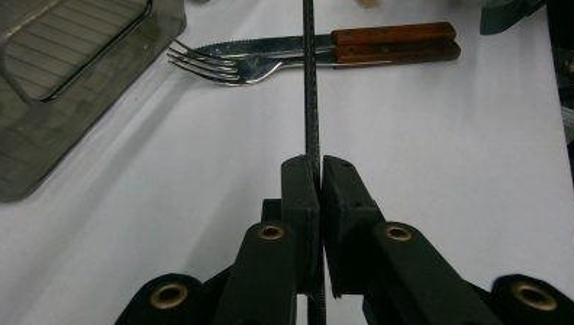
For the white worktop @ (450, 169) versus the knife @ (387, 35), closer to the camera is the white worktop.
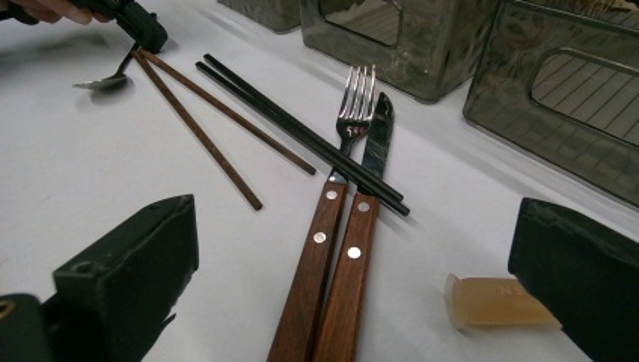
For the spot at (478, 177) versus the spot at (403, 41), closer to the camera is the spot at (478, 177).
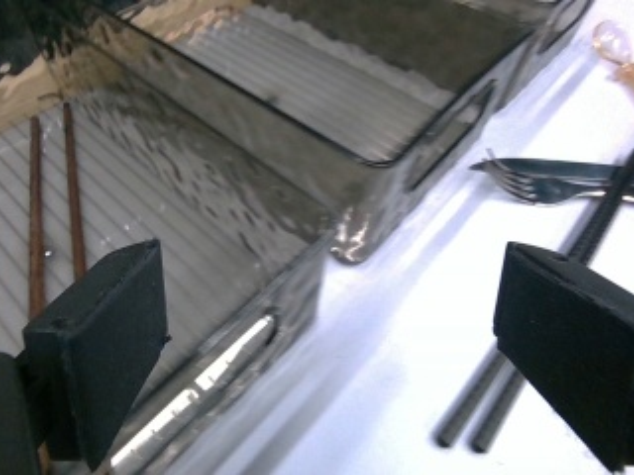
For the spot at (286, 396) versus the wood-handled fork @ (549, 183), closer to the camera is the spot at (286, 396).
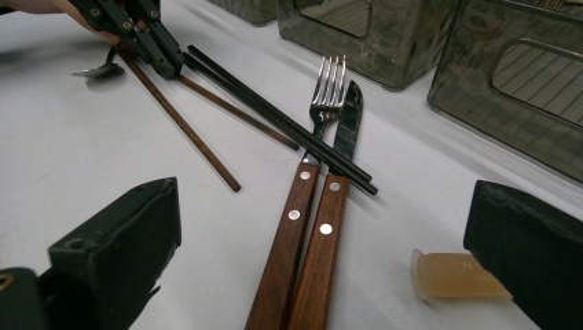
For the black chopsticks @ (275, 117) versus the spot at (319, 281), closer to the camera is the spot at (319, 281).
